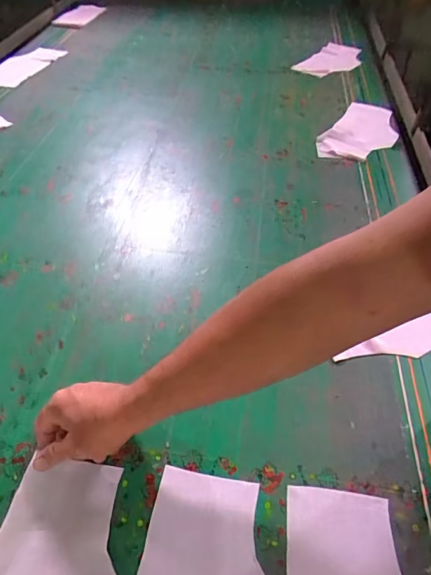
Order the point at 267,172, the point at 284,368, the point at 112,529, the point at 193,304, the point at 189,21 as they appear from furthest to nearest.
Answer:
the point at 189,21 > the point at 267,172 > the point at 193,304 > the point at 112,529 > the point at 284,368

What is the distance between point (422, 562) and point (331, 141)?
879mm

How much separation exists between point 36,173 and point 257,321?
2.474 ft

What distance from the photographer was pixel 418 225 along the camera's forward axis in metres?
0.319

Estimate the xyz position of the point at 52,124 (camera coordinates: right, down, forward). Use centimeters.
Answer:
(-42.6, -42.6, 108.0)

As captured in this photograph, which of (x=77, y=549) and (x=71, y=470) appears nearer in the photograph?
(x=77, y=549)

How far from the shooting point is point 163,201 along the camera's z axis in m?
0.842

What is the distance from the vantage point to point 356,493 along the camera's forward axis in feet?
1.550

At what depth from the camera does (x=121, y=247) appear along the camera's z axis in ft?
2.517

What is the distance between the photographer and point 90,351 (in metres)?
0.599

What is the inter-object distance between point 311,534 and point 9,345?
0.476 meters

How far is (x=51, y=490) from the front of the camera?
455 mm

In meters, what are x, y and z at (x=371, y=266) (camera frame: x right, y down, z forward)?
(0.128, -0.017, 0.340)

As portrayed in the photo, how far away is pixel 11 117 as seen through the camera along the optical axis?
3.632 ft

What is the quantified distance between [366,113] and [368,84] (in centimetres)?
19.1

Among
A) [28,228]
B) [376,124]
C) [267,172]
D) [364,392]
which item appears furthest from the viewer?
[376,124]

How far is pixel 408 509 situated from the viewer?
0.462 metres

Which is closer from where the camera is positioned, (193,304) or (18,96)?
(193,304)

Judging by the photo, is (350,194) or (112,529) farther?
(350,194)

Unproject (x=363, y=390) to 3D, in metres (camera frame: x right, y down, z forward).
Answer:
(0.201, 0.141, 0.561)

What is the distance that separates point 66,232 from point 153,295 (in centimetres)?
24.2

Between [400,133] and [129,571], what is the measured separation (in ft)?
3.692

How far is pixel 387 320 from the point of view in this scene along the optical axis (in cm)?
35.8
